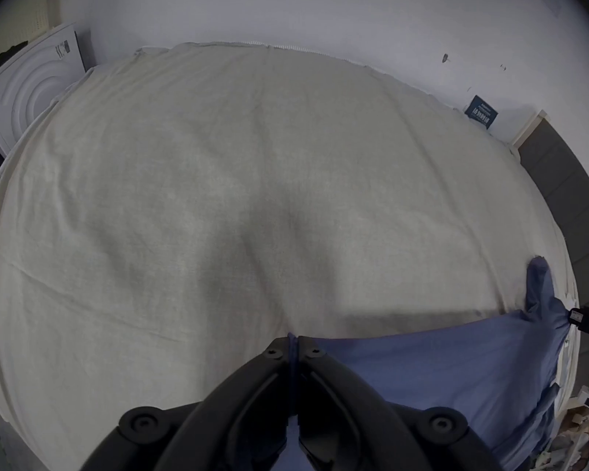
What's the camera's distance to pixel (164,352)?
1) 0.116m
2) 0.058m
1
Of pixel (360,158) and pixel (365,367), which is a longer way from the camera?
1) pixel (365,367)
2) pixel (360,158)
2
Looking at this photo, would you say pixel (402,139) is nearer to the camera than pixel (265,145)?
1) Yes
2) No
2
please estimate depth for pixel (448,128)
1) 0.191m
2) 0.392m
2
Tell me how far into the scene pixel (127,375) sits, measured from the camera.
1) 0.267m
2) 0.164m
3) 0.061m
4) 0.100m
4
Taking depth into account, what's the distance between pixel (127,375) and pixel (402,139)?
1) 0.259m
2) 1.298m
3) 0.759m
4) 0.443m
4
